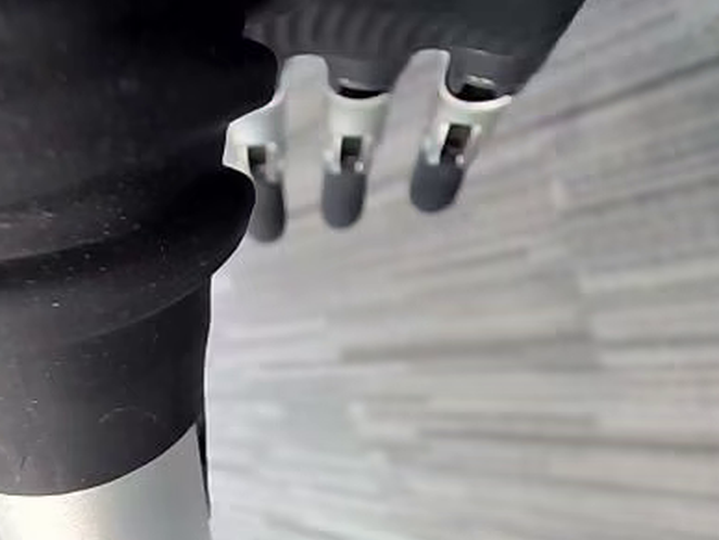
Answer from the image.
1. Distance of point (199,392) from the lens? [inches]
Around 3.0 inches.
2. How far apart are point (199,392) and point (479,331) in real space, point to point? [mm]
Around 774 millimeters.
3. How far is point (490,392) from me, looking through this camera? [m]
Around 0.862 meters.
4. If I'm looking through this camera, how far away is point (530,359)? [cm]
Around 79.3 centimeters.
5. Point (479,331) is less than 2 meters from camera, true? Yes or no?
Yes.
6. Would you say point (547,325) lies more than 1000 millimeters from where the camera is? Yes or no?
No.
